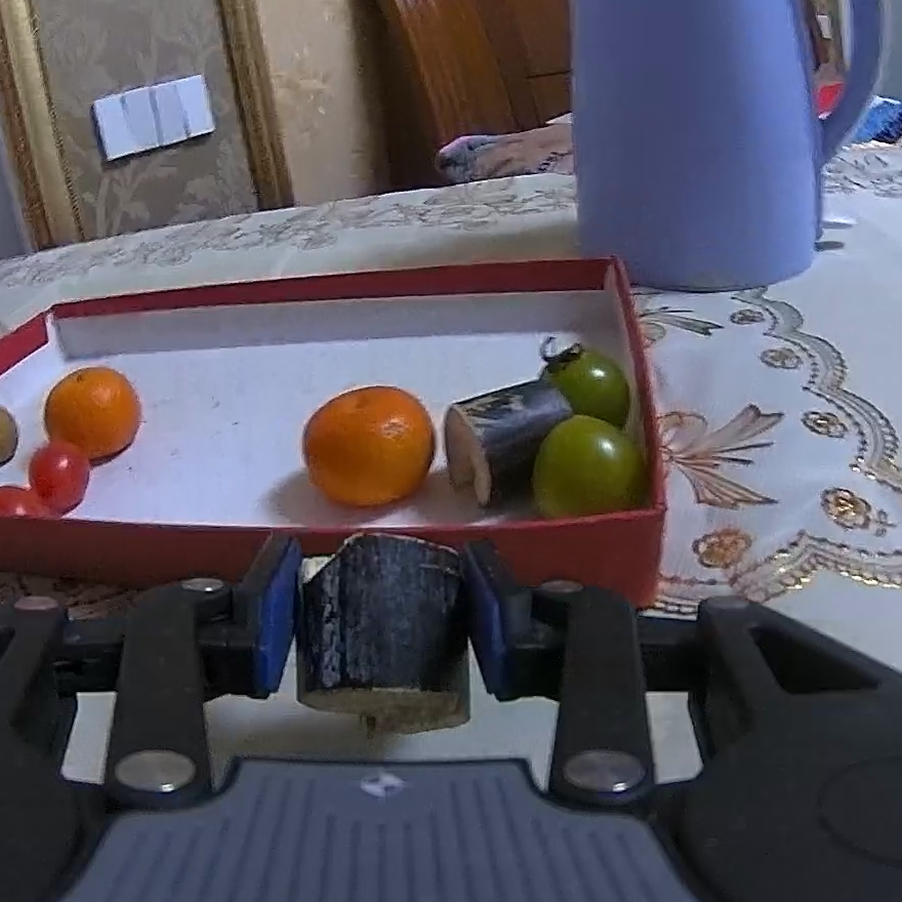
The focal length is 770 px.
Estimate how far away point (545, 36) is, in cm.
135.5
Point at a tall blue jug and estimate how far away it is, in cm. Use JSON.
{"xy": [699, 139], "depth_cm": 35.6}
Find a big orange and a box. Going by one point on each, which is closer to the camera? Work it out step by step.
Big orange: at (369, 444), depth ≈ 23.8 cm
Box: at (227, 366), depth ≈ 37.4 cm
Comparison: 23.8 < 37.4
Closer to the camera: big orange
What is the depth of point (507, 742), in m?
0.154
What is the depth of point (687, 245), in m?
0.376
